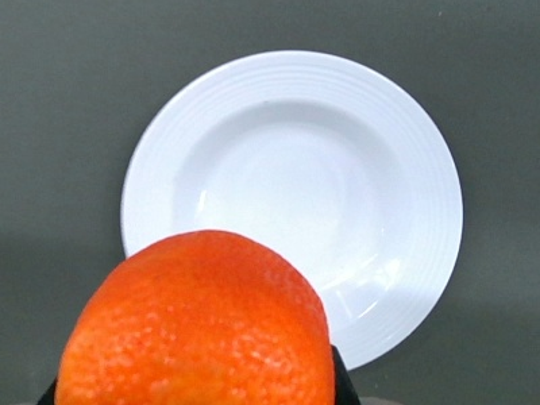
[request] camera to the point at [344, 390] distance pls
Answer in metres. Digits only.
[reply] 0.131
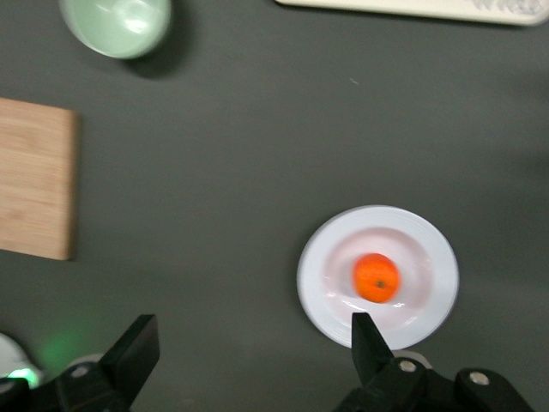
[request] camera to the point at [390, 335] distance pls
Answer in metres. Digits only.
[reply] 0.499
